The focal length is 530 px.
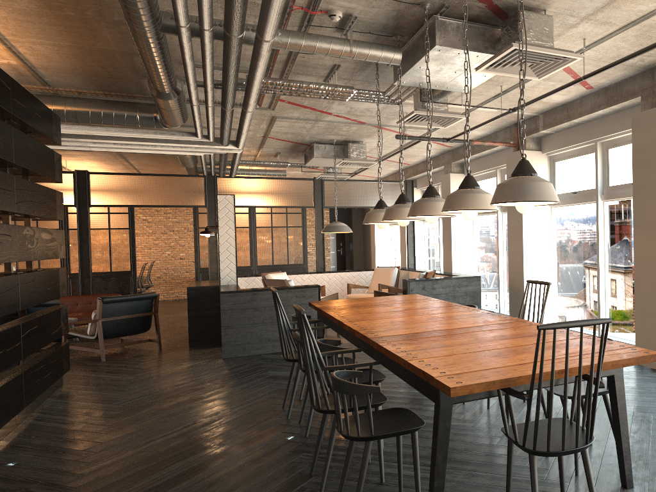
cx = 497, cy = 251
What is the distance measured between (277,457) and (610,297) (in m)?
4.59

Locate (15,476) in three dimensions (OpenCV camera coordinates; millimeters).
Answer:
(-2940, 1380, 3260)

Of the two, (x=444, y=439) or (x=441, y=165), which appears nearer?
(x=444, y=439)

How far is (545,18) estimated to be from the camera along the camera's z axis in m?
3.99

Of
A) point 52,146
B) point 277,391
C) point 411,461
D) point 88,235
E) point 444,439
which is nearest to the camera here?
point 444,439

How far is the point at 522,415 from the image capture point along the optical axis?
13.6 feet

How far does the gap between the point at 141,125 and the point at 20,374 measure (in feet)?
9.98

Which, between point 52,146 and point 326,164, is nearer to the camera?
point 52,146

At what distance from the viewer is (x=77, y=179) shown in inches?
362

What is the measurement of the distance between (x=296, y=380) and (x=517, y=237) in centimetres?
432

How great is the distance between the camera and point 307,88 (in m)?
5.12

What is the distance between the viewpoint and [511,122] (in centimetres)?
786

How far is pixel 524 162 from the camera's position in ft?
8.83

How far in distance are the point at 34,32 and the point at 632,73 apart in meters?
5.29

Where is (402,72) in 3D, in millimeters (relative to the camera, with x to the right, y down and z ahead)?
(-851, -1606, 4775)

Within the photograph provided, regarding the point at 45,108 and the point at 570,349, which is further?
the point at 45,108

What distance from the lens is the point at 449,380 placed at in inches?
88.4

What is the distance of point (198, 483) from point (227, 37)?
2737 millimetres

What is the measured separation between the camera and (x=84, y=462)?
3.45m

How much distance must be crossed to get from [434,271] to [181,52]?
17.5 ft

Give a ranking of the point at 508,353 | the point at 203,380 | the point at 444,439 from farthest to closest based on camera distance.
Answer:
the point at 203,380, the point at 508,353, the point at 444,439

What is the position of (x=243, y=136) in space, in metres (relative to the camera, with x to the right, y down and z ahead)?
(-3.08, -1.39, 6.47)

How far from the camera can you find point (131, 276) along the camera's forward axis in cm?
1044
